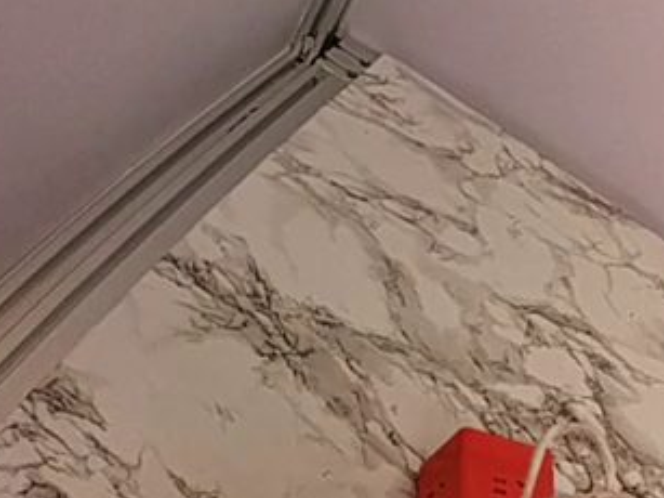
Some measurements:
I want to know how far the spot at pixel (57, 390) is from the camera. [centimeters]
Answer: 37.5 cm.
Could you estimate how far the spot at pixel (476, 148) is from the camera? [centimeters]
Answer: 65.3 cm.
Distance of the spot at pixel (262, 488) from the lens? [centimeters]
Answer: 38.2 cm.
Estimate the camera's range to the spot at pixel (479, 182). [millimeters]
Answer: 622 mm.
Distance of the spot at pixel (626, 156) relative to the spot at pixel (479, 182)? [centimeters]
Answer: 16.5 cm.
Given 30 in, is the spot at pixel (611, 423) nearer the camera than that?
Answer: Yes.
